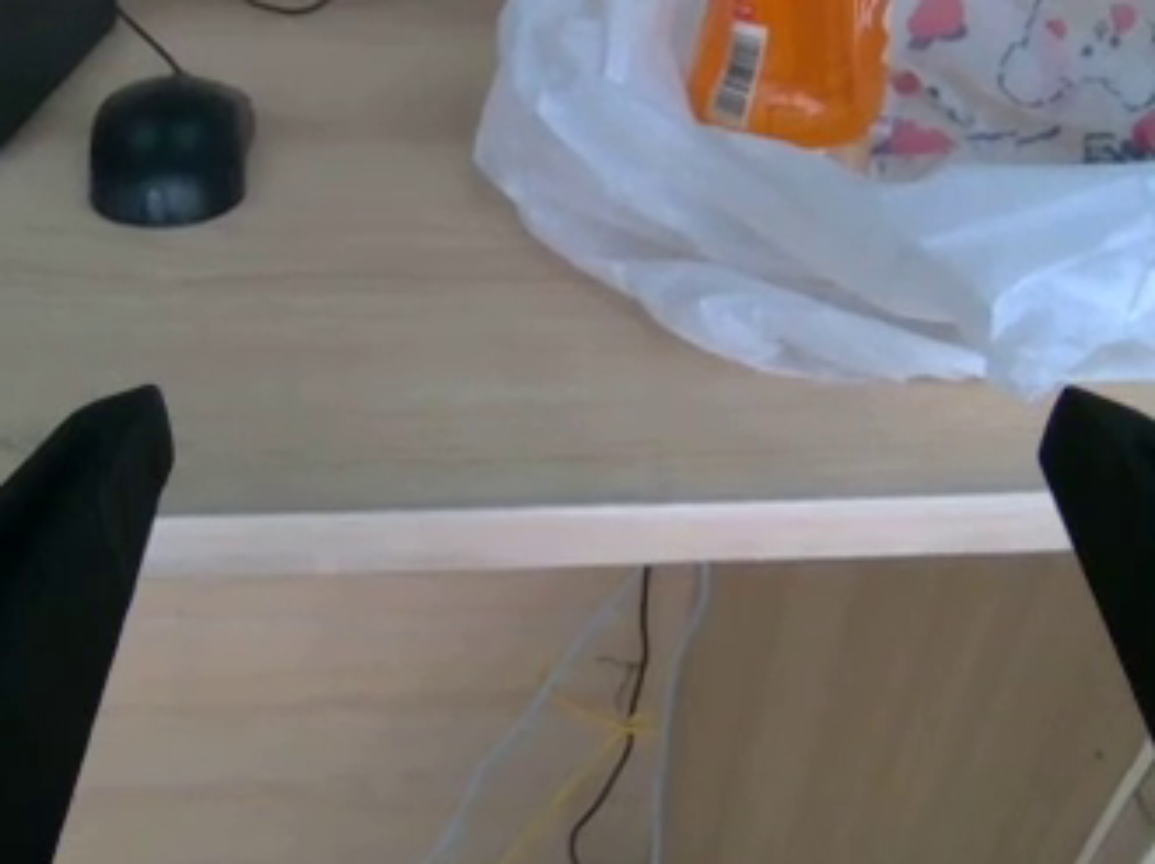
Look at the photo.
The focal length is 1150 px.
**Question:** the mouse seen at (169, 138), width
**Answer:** 5 cm.

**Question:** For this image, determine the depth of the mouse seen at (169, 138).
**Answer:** 38 cm.

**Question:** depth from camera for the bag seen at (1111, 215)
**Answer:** 22 cm.

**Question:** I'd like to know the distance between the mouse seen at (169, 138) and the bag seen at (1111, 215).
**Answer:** 29 cm.

